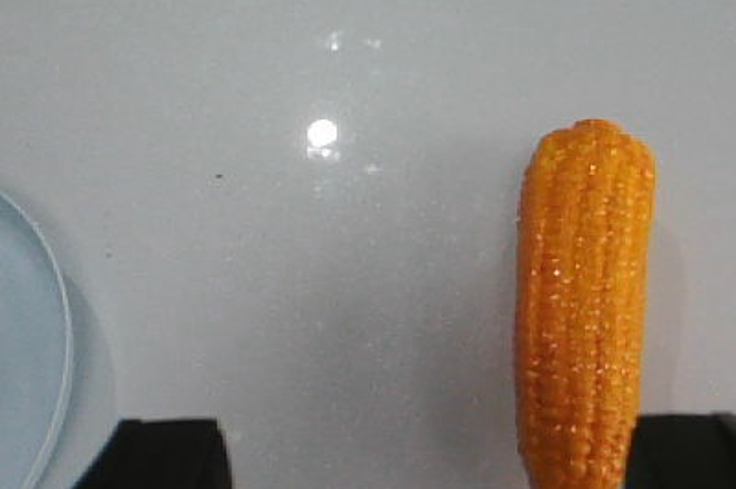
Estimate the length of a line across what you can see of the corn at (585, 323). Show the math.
Actual size ~ 4.0 cm
Endpoints: (517, 319), (642, 328)
Size in the image = sqrt((642 - 517)**2 + (328 - 319)**2) = 125 px
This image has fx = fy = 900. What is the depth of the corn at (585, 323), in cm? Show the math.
Depth = focal length * actual size / size in the image = 900 * 4.0 / 125 = 28.8 cm
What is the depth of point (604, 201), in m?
0.301
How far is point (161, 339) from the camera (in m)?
0.352
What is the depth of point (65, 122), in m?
0.397
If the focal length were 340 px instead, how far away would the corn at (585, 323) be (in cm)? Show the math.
Depth = focal length * actual size / size in the image = 340 * 4.0 / 125 = 10.9 cm
